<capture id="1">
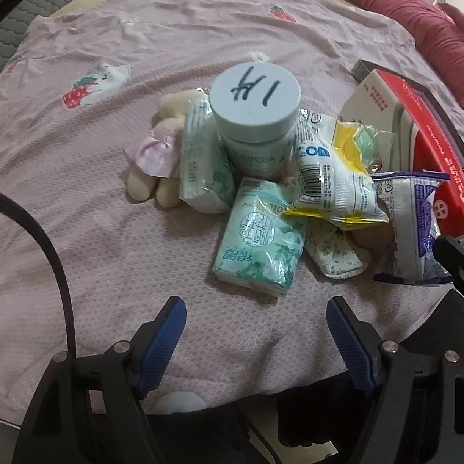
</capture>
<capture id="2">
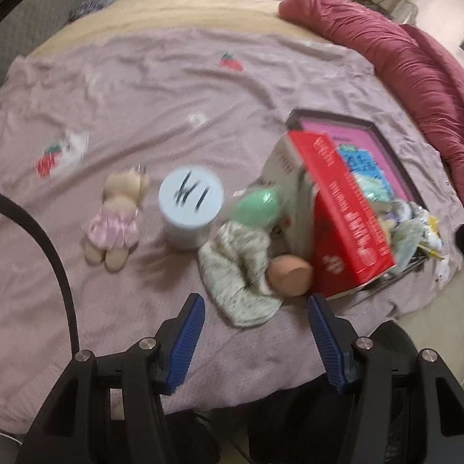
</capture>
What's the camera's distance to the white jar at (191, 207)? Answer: 16.3 cm
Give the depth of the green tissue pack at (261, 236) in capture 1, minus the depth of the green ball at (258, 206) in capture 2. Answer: -8.9 cm
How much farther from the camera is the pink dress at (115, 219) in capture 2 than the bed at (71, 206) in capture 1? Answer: 5.5 cm
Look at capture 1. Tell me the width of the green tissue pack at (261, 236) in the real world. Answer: 5.6 cm
